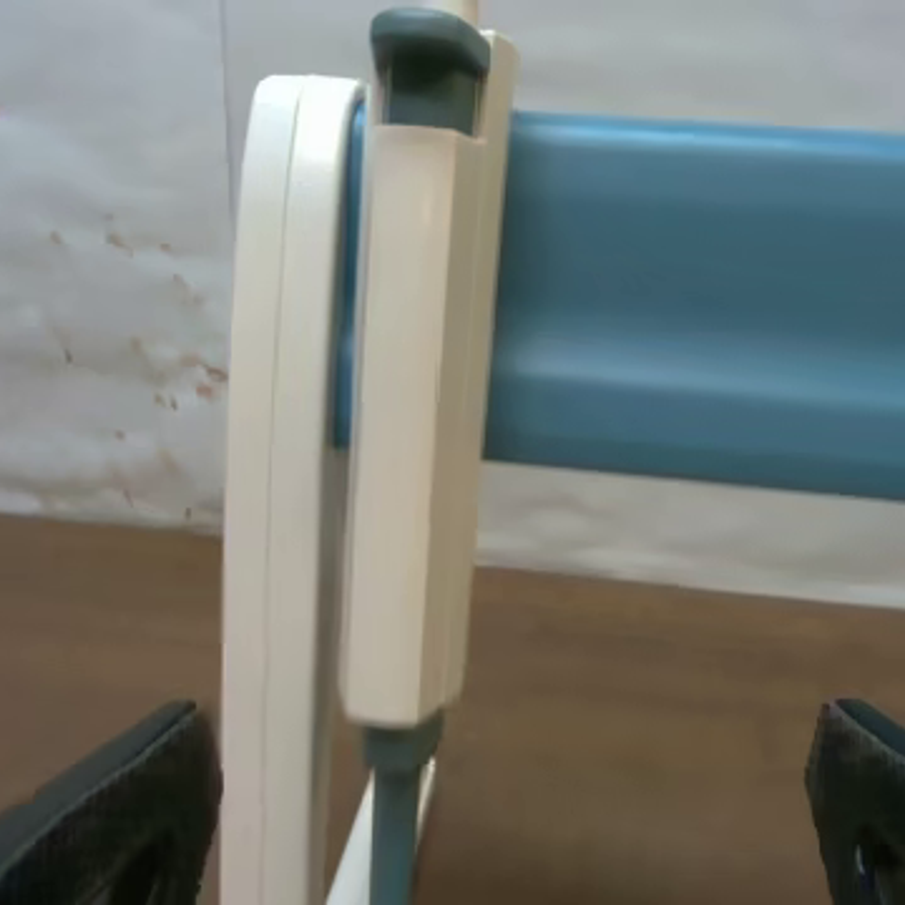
Would swinging the camera right bring the stand near (848, 328) closer to the middle of the image? Yes.
Sweeping sideways from the photo's centre, which direction gets you to the edge without ever passing the stand near (848, 328), right or left? Left.
